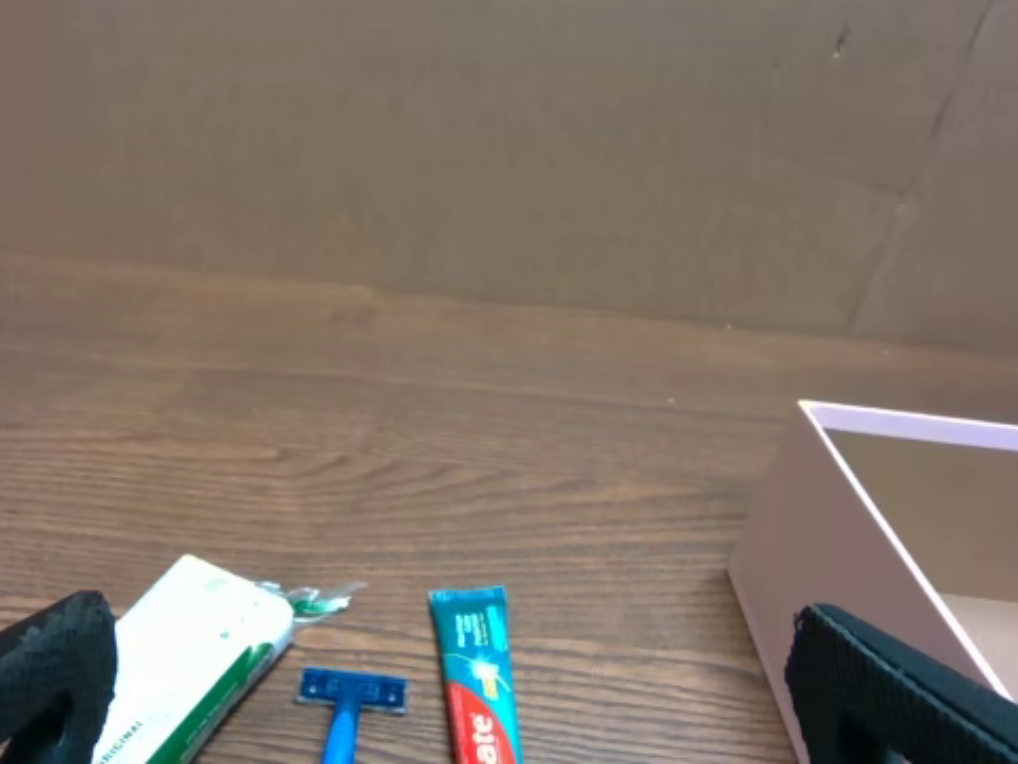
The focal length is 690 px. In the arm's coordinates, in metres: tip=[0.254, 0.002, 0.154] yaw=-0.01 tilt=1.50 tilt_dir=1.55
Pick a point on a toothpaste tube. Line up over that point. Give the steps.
Toothpaste tube: at (467, 612)
Spot straight below the gripper: below the picture
Offset right in the picture ≈ 0.023 m
Offset up in the picture ≈ 0.144 m
Picture right, in the arm's axes = (cos(yaw), sin(yaw)) = (cos(-0.01), sin(-0.01)) = (1.000, -0.010)
Picture up, in the arm's axes = (-sin(yaw), cos(yaw)) = (0.010, 1.000)
Move = offset right * picture right + offset up * picture up = 0.023 * (1.000, -0.010) + 0.144 * (0.010, 1.000) = (0.024, 0.144) m
Goal = tip + move = (0.254, 0.002) + (0.024, 0.144) = (0.278, 0.146) m
Distance to move = sqrt(0.024^2 + 0.144^2) = 0.146 m
Lined up already (within 0.02 m)? 0.146 >= 0.02, so no
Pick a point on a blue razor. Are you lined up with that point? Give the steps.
Blue razor: at (350, 690)
Spot straight below the gripper: below the picture
Offset right in the picture ≈ -0.022 m
Offset up in the picture ≈ 0.102 m
Picture right, in the arm's axes = (cos(yaw), sin(yaw)) = (cos(-0.01), sin(-0.01)) = (1.000, -0.010)
Picture up, in the arm's axes = (-sin(yaw), cos(yaw)) = (0.010, 1.000)
Move = offset right * picture right + offset up * picture up = -0.022 * (1.000, -0.010) + 0.102 * (0.010, 1.000) = (-0.021, 0.102) m
Goal = tip + move = (0.254, 0.002) + (-0.021, 0.102) = (0.233, 0.104) m
Distance to move = sqrt((-0.021)^2 + 0.102^2) = 0.104 m
Lined up (within 0.02 m)? 0.104 >= 0.02, so no
